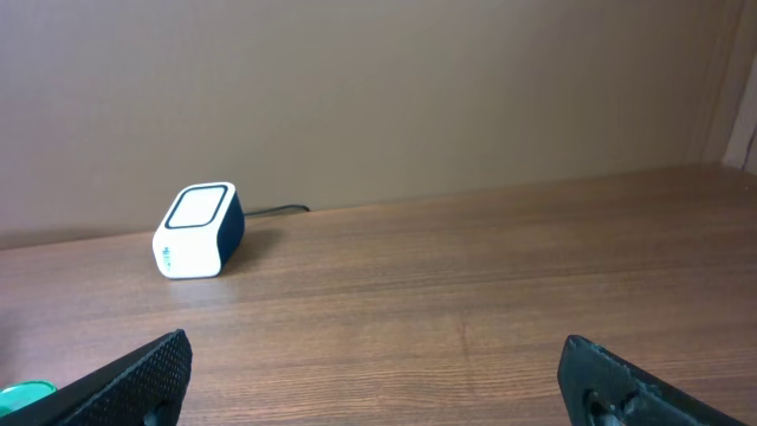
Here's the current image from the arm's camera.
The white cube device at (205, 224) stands 3.3 inches high.
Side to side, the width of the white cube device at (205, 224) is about 4.5 inches.
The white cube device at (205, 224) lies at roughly 19.3 inches from the camera.
